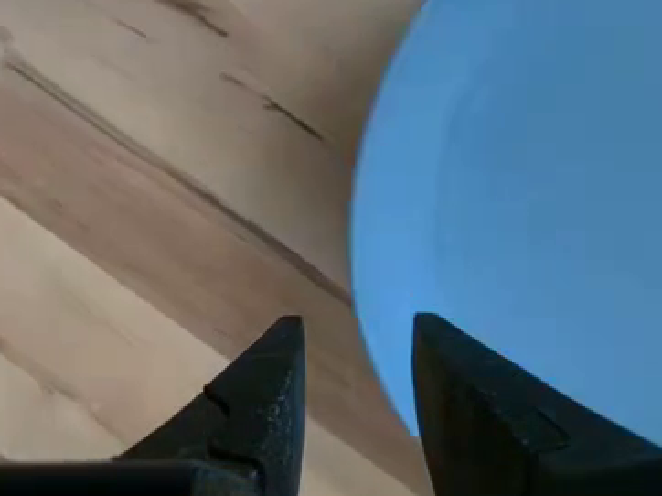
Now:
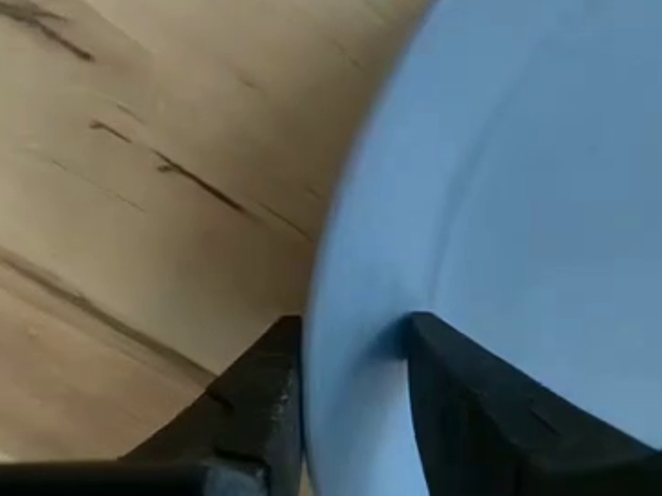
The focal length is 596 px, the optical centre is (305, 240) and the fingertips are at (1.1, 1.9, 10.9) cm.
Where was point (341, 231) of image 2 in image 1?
[365, 167]
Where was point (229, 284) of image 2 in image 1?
[308, 188]
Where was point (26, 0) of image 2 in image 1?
out of view
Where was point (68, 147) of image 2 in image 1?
[209, 92]
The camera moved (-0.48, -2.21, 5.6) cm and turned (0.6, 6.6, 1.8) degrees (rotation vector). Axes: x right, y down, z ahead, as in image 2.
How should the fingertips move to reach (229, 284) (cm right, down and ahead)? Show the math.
In image 1: (308, 188)
Lens distortion: small
Without the rotation = (308, 188) rotated by (-0.6, -6.6, -1.8) degrees = (238, 195)
Shift in y = 195 - 284 = -89 px
Pixels from centre = 195 - 240 = -45 px
Depth = (focal length * move down - pixels from centre * move ahead) / shift = (596 * (-2.21) - (-45) * 5.6) / (-89) = (-1317.16 - (-252)) / (-89) = -1065.16 / (-89) = 12.0 cm
Right of the camera = (x - centre x) * depth / focal length = (229 - 305) * 12.0 / 596 = -1.5 cm
Down from the camera = (y - centre y) * depth / focal length = (284 - 240) * 12.0 / 596 = 0.9 cm
From the fingertips = (right, down, depth) - fingertips = (-1.5, 0.9, 12.0) - (1.1, 1.9, 10.9) = (-2.6, -1.0, 1.1) cm
If I closed now, would that point be between the fingertips? maybe
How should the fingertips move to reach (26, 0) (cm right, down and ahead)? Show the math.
In image 1: out of view, so can't triangulate
Depth by eye ~ 9.9 cm
Right of the camera = (x - centre x) * depth / focal length = (26 - 305) * 9.9 / 596 = -4.6 cm
Down from the camera = (y - centre y) * depth / focal length = (0 - 240) * 9.9 / 596 = -4.0 cm
From the fingertips = (right, down, depth) - fingertips = (-4.6, -4.0, 9.9) - (1.1, 1.9, 10.9) = (-5.7, -5.9, -1.0) cm
If I closed now, would that point be between the fingertips? no
